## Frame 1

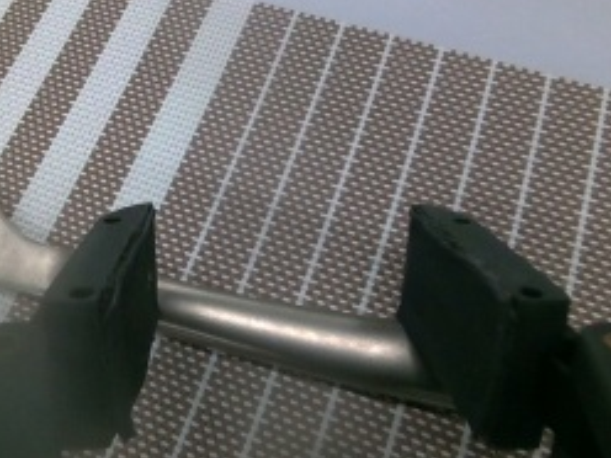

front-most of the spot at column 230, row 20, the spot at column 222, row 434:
the spot at column 222, row 434
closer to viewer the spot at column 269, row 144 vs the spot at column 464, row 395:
the spot at column 464, row 395
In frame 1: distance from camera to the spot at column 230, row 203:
0.123 m
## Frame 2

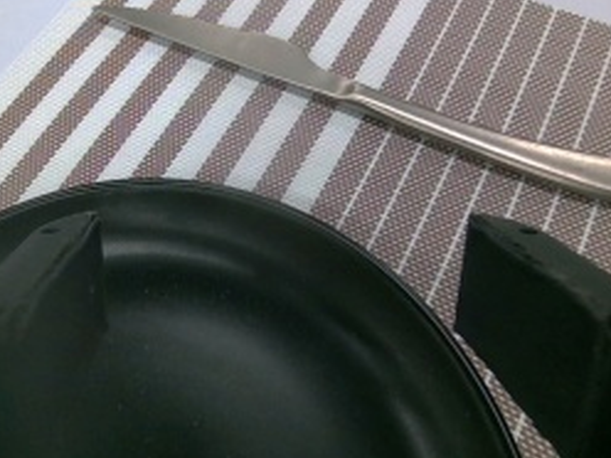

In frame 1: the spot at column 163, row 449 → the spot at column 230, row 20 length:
0.106 m
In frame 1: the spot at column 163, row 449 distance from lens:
0.105 m
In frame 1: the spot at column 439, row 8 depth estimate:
0.141 m
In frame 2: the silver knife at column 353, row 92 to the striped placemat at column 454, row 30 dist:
0.057 m
